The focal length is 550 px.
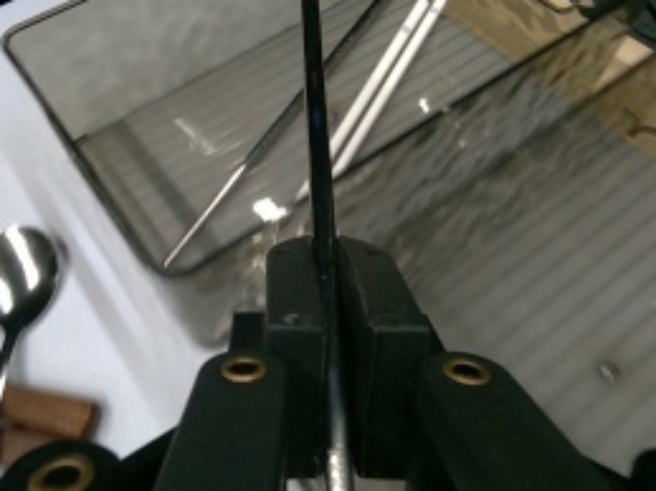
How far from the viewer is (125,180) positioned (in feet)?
0.926

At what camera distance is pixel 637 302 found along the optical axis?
25.5 centimetres

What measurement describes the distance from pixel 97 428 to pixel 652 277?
0.820 feet

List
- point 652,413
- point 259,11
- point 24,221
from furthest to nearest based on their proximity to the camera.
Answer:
point 259,11
point 24,221
point 652,413

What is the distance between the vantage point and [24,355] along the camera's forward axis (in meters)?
0.234

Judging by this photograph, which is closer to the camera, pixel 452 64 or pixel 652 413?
pixel 652 413

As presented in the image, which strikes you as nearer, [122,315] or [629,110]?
[122,315]

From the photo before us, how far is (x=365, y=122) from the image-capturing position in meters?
0.297

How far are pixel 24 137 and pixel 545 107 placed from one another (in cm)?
27.9

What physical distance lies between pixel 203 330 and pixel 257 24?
0.643ft

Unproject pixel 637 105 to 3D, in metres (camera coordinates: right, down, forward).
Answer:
(0.148, -0.068, 0.281)

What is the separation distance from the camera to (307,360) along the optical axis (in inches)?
2.95

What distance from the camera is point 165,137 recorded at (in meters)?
0.297

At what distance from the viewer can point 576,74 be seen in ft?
0.893

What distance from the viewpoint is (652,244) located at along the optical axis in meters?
0.270

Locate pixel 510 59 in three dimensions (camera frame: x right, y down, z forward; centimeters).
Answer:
(10.4, -10.8, 33.0)

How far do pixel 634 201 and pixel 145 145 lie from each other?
0.250 m
